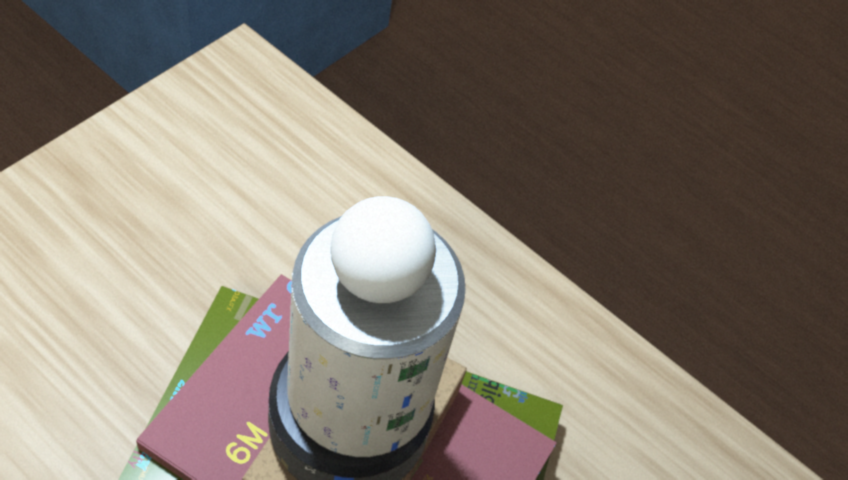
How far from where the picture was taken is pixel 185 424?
1.864 ft

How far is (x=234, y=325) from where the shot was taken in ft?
2.04

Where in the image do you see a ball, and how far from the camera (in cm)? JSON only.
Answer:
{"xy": [383, 250], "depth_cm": 39.2}

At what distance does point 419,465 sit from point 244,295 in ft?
0.51

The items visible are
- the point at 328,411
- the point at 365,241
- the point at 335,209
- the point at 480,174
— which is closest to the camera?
the point at 365,241

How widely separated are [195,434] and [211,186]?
0.664ft

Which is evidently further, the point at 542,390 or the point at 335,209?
the point at 335,209

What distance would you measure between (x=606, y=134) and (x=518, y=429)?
5.027ft

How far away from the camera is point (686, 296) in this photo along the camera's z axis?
1857 millimetres

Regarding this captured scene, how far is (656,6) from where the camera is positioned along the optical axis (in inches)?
90.47

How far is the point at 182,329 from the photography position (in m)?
0.64

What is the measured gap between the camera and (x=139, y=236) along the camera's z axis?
26.59 inches

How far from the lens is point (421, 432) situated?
514 millimetres

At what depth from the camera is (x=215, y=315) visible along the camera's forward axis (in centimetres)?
62.3

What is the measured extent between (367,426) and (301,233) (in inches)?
9.82

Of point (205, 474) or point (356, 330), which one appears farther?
point (205, 474)

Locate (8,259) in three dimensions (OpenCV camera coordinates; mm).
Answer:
(-265, 12, 653)

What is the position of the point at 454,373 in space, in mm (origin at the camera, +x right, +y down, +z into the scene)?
(17, 75, 573)
